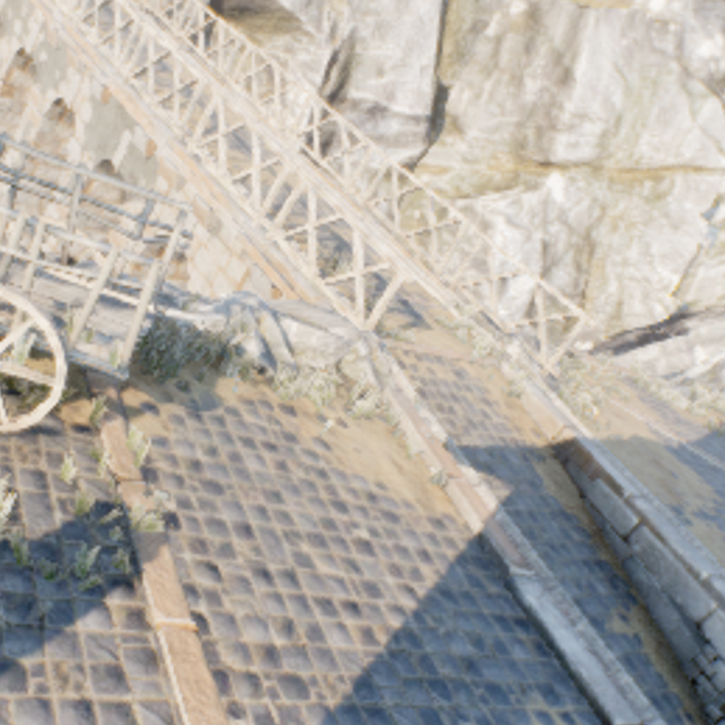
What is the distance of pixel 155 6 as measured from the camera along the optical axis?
26.4 m

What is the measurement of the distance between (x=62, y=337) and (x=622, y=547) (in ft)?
28.2

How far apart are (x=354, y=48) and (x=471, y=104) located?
4487 mm

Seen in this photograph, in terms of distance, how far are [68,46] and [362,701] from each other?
17.3m

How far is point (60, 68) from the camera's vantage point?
19426 mm

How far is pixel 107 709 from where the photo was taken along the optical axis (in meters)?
5.14

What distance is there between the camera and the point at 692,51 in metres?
30.0

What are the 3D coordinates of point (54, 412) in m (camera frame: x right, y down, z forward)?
(-2.58, 0.42, 7.22)

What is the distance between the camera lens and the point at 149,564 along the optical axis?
626 cm

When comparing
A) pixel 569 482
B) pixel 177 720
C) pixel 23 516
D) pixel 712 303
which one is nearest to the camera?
pixel 177 720

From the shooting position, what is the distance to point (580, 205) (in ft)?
97.0

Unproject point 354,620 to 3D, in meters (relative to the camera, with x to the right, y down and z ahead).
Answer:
(-0.10, 2.02, 7.13)

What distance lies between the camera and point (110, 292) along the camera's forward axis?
24.5 feet

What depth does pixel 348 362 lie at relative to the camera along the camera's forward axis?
11104mm

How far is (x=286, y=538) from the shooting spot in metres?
7.54

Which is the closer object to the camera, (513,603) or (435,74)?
(513,603)

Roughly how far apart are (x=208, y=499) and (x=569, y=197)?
24323mm

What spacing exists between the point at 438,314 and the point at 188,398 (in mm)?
7071

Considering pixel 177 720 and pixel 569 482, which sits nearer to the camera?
pixel 177 720

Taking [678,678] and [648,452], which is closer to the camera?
[678,678]

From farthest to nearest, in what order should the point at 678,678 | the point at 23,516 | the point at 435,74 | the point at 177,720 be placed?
1. the point at 435,74
2. the point at 678,678
3. the point at 23,516
4. the point at 177,720

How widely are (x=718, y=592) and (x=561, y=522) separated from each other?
1.94m

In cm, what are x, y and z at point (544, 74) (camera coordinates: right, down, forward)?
(583, -954, 3029)
